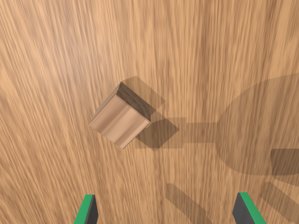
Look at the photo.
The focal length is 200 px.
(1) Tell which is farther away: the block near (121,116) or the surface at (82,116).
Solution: surface at (82,116)
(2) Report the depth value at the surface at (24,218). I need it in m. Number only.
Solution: 0.211
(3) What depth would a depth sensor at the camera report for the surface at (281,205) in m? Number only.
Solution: 0.209
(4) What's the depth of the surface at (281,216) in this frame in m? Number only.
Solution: 0.217
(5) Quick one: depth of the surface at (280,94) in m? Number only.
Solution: 0.157
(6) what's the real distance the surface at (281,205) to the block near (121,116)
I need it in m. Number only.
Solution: 0.196
